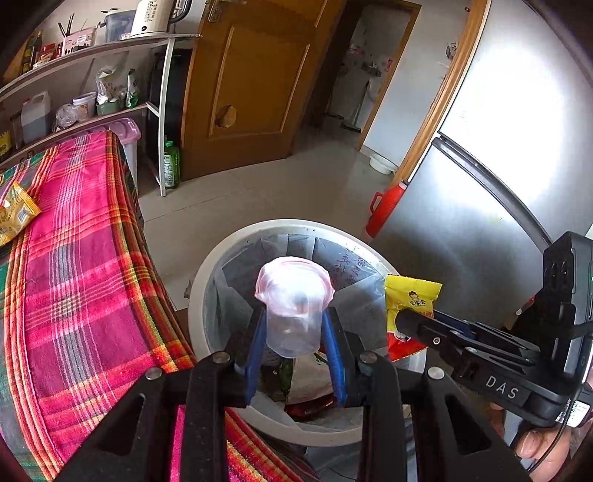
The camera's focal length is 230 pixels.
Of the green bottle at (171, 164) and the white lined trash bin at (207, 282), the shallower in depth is the white lined trash bin.
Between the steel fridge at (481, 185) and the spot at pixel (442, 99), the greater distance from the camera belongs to the spot at pixel (442, 99).
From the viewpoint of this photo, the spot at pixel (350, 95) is two hundred sixty-three centimetres away.
